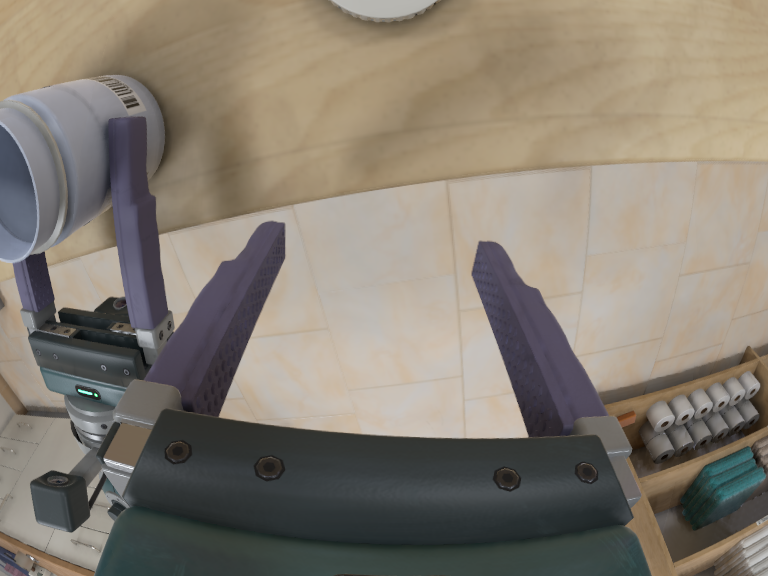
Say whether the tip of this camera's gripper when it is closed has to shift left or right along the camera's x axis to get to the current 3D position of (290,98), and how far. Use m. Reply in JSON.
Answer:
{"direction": "left", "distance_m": 0.045}

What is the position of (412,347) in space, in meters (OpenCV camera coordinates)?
(0.100, 0.210, 1.394)

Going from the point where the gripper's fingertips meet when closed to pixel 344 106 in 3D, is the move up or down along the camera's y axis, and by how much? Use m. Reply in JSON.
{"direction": "up", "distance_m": 0.072}

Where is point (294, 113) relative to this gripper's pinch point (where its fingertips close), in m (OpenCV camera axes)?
(-0.043, -0.070, 0.015)

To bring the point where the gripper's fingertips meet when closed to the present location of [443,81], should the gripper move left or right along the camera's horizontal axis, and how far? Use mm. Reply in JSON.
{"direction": "right", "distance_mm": 30}

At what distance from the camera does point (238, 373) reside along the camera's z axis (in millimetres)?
1470

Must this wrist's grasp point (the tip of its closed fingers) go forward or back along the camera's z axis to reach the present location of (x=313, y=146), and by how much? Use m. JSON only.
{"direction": "forward", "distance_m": 0.024}

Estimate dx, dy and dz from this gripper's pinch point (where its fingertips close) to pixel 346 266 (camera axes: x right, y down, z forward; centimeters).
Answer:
(-11.4, -4.9, 105.8)

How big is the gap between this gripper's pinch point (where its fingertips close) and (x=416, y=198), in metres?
0.978

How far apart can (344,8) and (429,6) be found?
38 mm

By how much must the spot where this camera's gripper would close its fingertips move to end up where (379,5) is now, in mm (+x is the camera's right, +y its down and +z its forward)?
(-1, -107, -23)

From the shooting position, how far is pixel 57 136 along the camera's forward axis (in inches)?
4.18

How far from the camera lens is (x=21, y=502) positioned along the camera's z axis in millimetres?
1083

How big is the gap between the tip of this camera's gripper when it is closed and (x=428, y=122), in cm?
7.1

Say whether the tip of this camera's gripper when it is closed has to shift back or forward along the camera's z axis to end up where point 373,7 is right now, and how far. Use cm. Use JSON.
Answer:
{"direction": "back", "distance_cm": 2.3}

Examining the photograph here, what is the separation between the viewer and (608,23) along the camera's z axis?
5.97 inches

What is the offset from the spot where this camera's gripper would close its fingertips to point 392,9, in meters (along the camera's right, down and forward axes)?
(0.005, -0.105, -0.022)

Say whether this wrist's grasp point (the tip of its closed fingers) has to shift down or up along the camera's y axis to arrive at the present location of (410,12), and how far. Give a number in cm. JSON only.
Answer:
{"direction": "up", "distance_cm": 10.4}
